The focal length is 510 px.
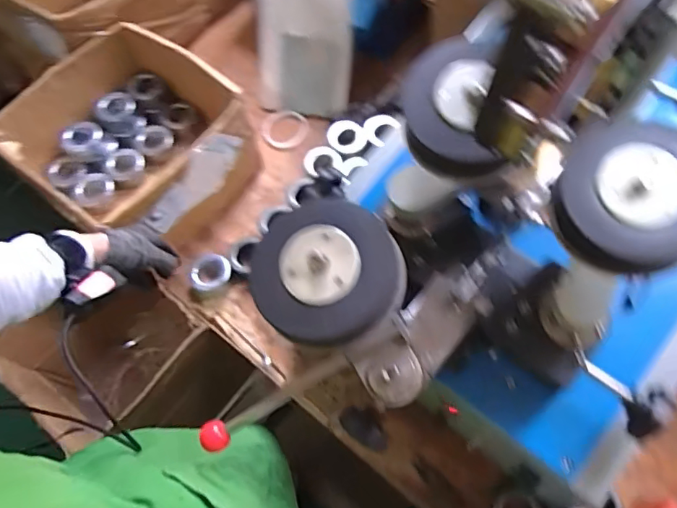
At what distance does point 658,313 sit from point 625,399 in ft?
0.440

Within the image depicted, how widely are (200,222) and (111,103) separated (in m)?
0.287

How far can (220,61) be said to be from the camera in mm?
1157

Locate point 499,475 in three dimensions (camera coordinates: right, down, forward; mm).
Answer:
(231, 318, 702)

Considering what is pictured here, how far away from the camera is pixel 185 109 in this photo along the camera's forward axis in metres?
1.039

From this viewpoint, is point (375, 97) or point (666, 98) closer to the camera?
point (666, 98)

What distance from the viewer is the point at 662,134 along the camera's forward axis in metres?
0.418

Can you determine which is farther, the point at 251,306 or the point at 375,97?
the point at 375,97

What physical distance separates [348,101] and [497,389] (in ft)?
2.145

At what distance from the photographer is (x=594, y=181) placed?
1.396 feet

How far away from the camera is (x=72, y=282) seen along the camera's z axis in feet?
1.821

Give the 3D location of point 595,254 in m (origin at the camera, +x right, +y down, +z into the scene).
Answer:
(0.226, 0.001, 0.433)

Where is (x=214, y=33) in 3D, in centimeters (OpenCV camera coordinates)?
(-26.4, -47.6, 115.6)

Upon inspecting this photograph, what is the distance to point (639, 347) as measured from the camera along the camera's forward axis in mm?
570

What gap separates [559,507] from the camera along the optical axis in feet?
2.145

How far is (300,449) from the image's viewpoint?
1357 mm

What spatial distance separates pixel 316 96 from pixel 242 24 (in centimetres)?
30.0

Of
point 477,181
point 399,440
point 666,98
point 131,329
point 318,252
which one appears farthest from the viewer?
point 131,329

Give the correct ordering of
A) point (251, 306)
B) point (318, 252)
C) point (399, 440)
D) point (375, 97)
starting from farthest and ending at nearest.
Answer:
point (375, 97) > point (251, 306) > point (399, 440) > point (318, 252)

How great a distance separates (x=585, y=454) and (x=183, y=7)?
1080 mm

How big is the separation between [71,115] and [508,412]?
91.6cm

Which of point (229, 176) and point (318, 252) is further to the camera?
point (229, 176)

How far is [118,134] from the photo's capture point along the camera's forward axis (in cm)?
102.2
